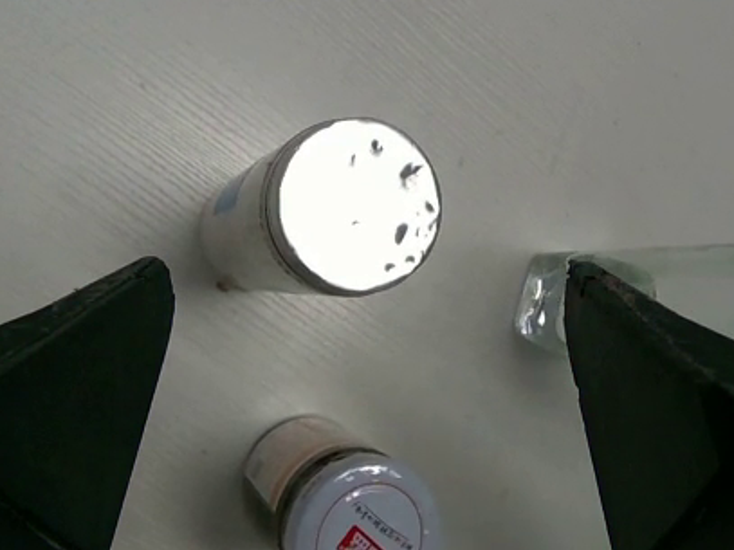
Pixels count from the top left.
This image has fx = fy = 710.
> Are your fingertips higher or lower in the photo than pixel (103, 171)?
lower
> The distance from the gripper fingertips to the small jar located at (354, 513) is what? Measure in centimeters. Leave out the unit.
15.8
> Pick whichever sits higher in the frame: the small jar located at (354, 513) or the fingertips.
the fingertips
